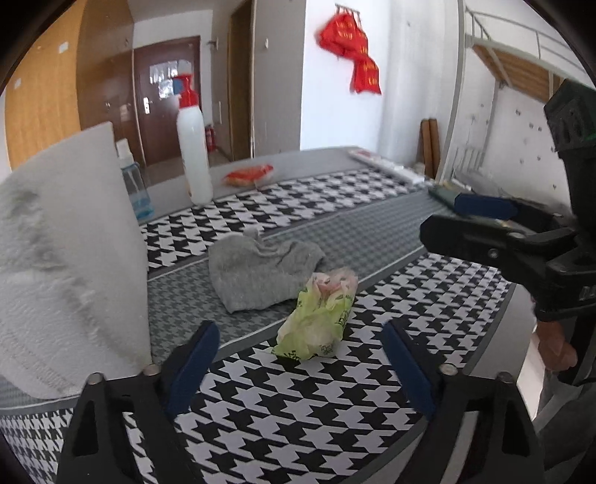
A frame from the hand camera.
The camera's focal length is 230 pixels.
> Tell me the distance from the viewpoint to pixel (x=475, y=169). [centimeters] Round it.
Approximately 137 cm.
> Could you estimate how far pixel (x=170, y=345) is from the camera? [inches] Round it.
Around 6 in.
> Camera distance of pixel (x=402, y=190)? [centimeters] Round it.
Looks like 38 cm.
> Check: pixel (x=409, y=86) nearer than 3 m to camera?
Yes
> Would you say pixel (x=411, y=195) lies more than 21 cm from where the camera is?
Yes
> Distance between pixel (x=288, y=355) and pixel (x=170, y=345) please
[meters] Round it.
My estimate is 0.10 m.
